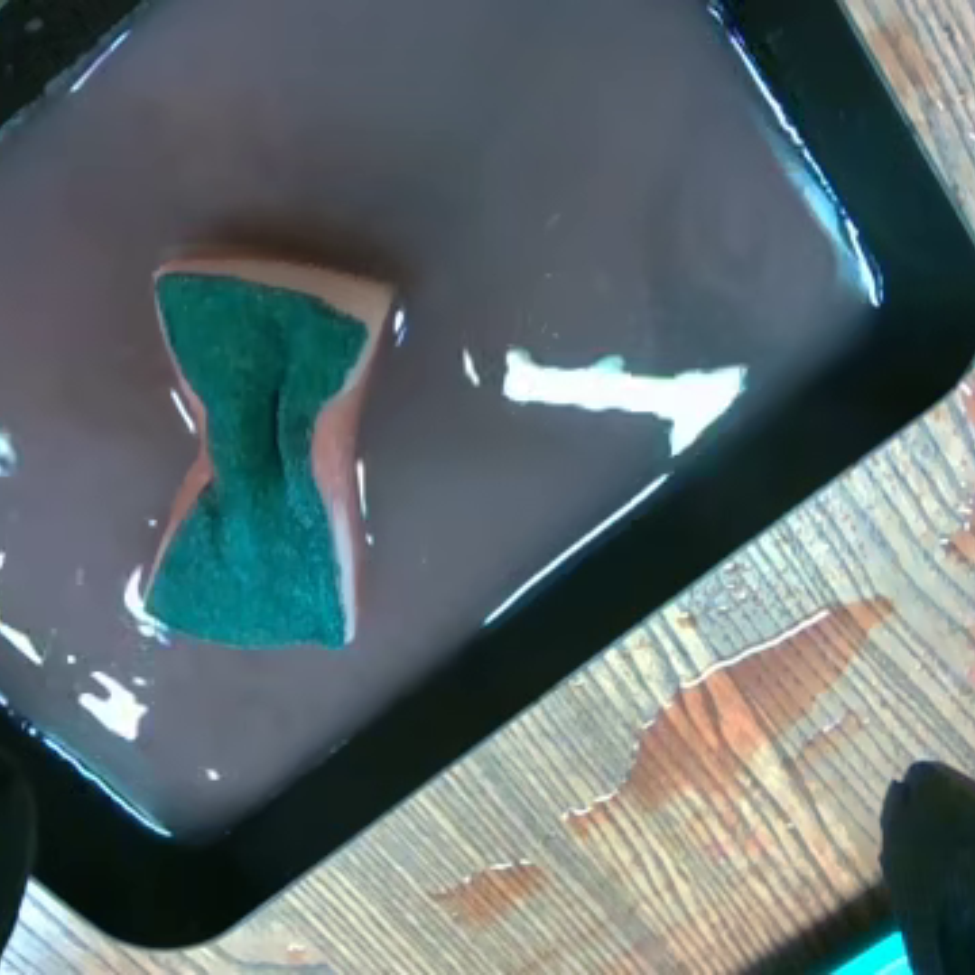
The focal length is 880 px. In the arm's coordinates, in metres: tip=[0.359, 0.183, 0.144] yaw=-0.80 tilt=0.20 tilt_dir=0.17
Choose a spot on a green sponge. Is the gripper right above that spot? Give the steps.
Green sponge: pixel (261, 461)
Going straight down, the gripper lands at: (393, 462)
Offset right in the picture ≈ -0.032 m
Offset up in the picture ≈ 0.006 m
Picture right, in the arm's axes = (cos(yaw), sin(yaw)) = (cos(-0.80), sin(-0.80)) = (0.697, -0.717)
Picture up, in the arm's axes = (-sin(yaw), cos(yaw)) = (0.717, 0.697)
Move = offset right × picture right + offset up × picture up = -0.032 × (0.697, -0.717) + 0.006 × (0.717, 0.697) = (-0.018, 0.027) m
Goal = tip + move = (0.359, 0.183) + (-0.018, 0.027) = (0.341, 0.210) m
Distance to move = √((-0.018)² + 0.027²) = 0.032 m
Lined up (within 0.02 m)? 0.032 ≥ 0.02, so no
